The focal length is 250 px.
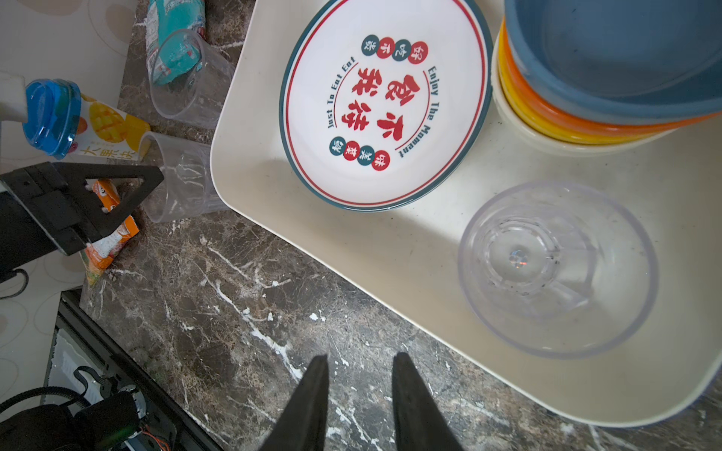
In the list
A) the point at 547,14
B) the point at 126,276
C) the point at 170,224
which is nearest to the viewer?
the point at 547,14

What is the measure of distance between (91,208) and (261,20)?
0.222 metres

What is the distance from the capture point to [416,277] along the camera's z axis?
238 mm

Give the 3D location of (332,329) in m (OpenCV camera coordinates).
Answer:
(-0.032, 0.109, 0.277)

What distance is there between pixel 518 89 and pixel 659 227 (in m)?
0.146

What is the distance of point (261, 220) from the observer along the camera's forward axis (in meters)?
0.227

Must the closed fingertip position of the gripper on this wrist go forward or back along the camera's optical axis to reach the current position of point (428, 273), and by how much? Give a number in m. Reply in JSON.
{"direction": "forward", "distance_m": 0.142}

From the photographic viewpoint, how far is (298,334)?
11.57 inches

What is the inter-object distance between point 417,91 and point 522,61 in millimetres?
127

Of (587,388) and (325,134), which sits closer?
(587,388)

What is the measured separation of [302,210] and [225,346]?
0.210 m

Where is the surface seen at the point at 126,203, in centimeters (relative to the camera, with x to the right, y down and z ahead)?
(-23.4, -1.9, 25.1)

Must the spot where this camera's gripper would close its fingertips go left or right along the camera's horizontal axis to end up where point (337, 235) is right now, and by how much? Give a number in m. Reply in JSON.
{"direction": "left", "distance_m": 0.024}

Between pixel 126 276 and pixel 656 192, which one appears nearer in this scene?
pixel 656 192

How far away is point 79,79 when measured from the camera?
0.454m

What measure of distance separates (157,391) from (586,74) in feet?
1.938

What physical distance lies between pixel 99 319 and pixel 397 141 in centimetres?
61.2

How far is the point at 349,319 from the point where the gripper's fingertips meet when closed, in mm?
181

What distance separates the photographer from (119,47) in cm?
48.5

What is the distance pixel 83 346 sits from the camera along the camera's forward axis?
46.7 centimetres

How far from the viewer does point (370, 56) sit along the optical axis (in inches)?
9.64

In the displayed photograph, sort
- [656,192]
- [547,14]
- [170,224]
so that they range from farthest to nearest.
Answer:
1. [170,224]
2. [656,192]
3. [547,14]

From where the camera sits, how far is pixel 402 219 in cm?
24.7

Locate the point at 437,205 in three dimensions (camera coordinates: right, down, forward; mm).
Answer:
(71, -16, 234)

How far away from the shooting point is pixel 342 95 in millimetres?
255

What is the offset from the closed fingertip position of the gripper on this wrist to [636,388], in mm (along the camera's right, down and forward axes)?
(148, 32, 41)

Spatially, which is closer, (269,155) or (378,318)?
(378,318)
